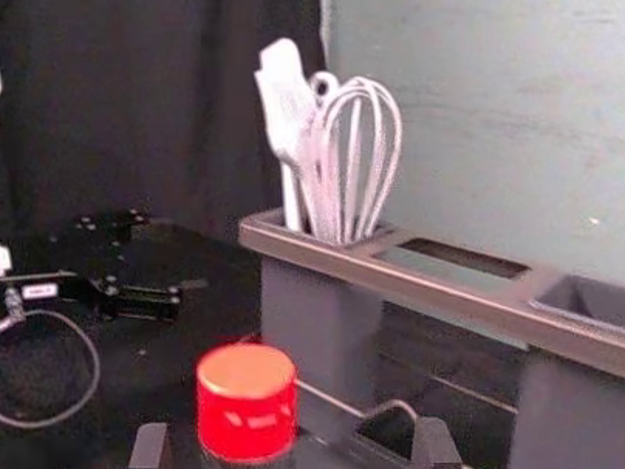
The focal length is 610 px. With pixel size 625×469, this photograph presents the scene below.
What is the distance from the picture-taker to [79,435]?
16.02 inches

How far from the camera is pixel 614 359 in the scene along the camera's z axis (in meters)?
0.230

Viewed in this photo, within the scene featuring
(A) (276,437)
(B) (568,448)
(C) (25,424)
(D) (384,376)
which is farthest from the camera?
(D) (384,376)

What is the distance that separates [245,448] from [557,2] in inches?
28.44

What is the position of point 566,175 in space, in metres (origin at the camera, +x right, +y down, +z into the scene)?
(0.311, -0.073, 0.781)

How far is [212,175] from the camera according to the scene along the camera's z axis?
948mm

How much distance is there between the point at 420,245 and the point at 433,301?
0.062 metres

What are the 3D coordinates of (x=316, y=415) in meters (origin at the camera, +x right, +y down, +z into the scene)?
(0.002, 0.103, 0.352)

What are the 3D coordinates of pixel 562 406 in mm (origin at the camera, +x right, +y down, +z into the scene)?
(99, 69, 256)

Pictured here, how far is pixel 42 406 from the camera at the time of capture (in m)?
0.436

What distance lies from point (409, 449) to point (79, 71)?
637 millimetres

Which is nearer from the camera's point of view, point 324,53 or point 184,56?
point 184,56

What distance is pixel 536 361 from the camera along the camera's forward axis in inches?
10.18

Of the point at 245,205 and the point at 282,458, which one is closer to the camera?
the point at 282,458

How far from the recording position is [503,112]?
809 mm

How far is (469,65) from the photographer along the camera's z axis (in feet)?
2.693

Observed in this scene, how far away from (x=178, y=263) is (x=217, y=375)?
55.8 centimetres

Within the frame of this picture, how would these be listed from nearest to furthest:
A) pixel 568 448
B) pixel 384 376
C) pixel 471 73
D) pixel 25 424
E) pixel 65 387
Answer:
pixel 568 448
pixel 25 424
pixel 65 387
pixel 384 376
pixel 471 73

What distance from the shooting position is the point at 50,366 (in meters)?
0.486

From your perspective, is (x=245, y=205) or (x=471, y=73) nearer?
(x=471, y=73)

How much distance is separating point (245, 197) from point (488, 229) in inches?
14.75

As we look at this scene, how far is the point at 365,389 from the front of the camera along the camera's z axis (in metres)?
0.363

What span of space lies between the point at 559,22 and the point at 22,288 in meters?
0.663
